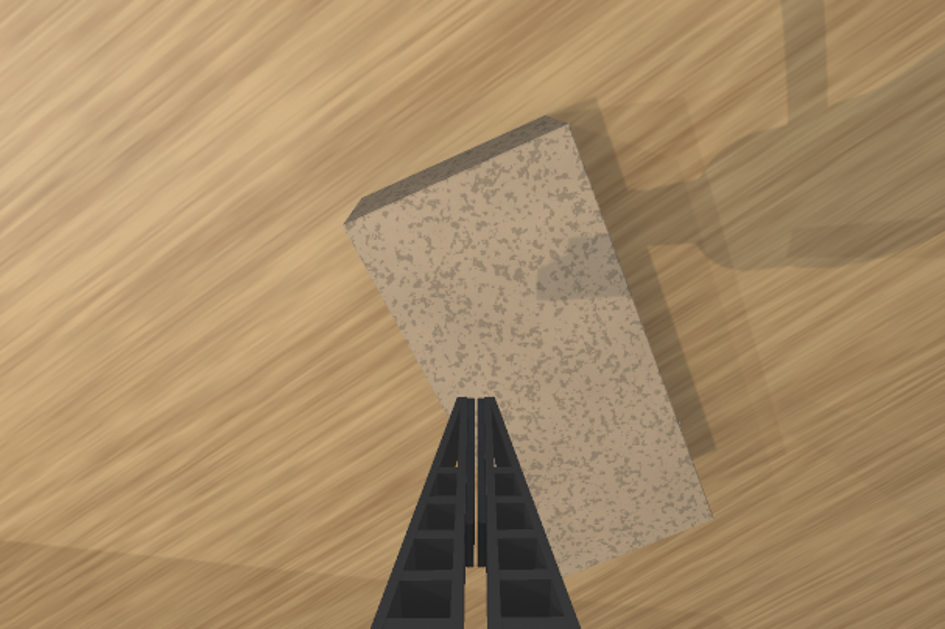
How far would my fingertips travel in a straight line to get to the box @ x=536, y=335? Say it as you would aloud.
ninety millimetres
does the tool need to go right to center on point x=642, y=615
yes
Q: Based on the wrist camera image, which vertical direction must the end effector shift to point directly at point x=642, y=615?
down
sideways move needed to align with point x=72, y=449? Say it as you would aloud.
left: two hundred thirty-seven millimetres
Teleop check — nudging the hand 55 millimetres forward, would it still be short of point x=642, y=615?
yes
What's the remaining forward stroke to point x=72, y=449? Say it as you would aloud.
one hundred twenty millimetres
